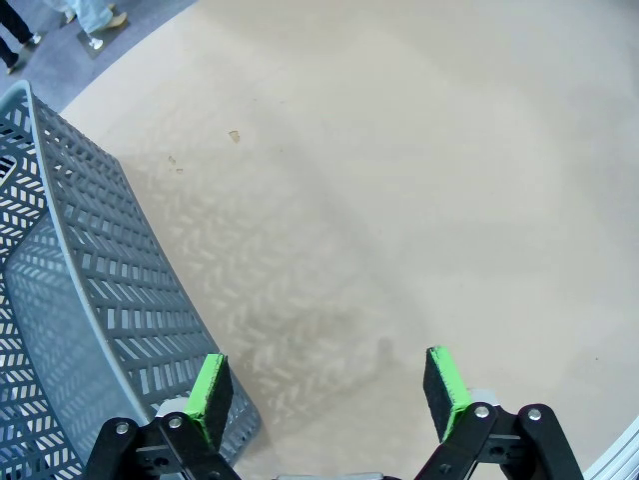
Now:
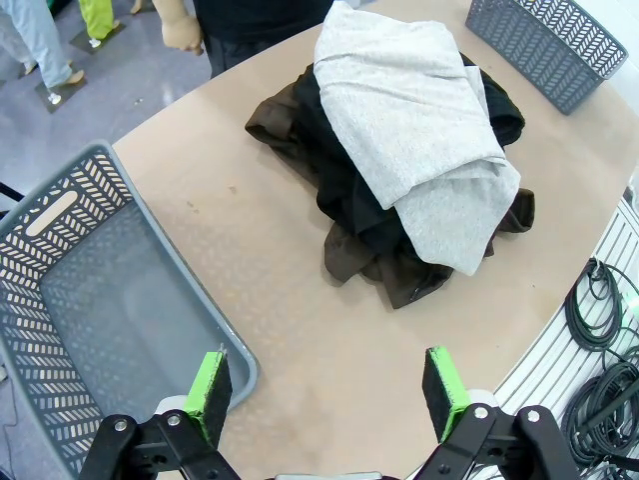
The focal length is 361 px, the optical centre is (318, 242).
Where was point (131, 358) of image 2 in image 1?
[94, 378]
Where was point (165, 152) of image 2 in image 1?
[148, 86]
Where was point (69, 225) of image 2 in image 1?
[19, 198]
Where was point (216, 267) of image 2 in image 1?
[202, 259]
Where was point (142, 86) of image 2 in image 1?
hidden
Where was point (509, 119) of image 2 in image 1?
out of view
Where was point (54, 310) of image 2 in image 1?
[17, 303]
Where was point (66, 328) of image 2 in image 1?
[28, 328]
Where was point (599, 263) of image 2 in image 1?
out of view
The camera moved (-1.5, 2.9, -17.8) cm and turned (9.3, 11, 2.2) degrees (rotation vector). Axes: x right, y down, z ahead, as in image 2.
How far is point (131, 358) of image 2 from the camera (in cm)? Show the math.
Same point in image 1: (94, 378)
Lens distortion: too large to triangulate
Estimated depth ≈ 37.7 cm
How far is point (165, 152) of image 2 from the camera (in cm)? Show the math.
Same point in image 1: (148, 86)
Lens distortion: too large to triangulate
Estimated depth ≈ 46.8 cm
